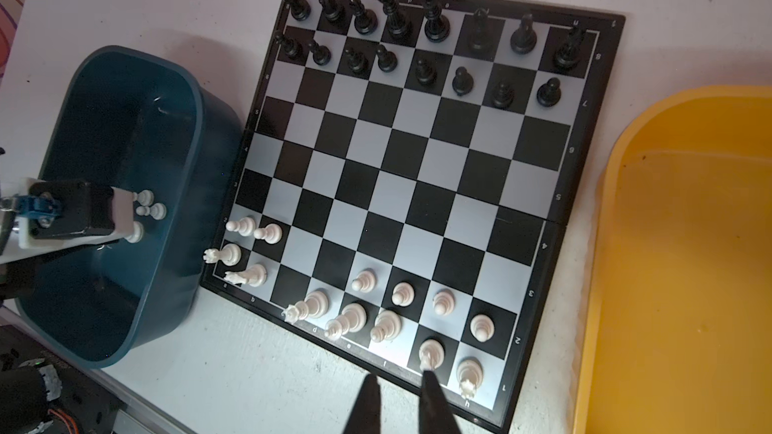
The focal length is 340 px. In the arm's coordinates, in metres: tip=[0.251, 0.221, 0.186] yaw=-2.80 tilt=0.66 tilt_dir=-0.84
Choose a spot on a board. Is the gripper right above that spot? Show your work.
Board: pixel (401, 171)
Going straight down, the gripper lands at: (452, 303)
Error right in the image: about -0.037 m
Error up in the image: about 0.093 m
Image right, in the arm's axes = (cos(yaw), sin(yaw)) = (cos(-2.80), sin(-2.80)) = (-0.942, -0.335)
Image up, in the arm's axes = (-sin(yaw), cos(yaw)) = (0.335, -0.942)
Move = error right * image right + error up * image up = -0.037 * (-0.942, -0.335) + 0.093 * (0.335, -0.942) = (0.066, -0.075) m
Goal = tip + move = (0.251, 0.221) + (0.066, -0.075) = (0.317, 0.146) m
Distance to move = sqrt(0.066^2 + (-0.075)^2) = 0.100 m
Lined up (within 0.02 m)? 0.100 >= 0.02, so no
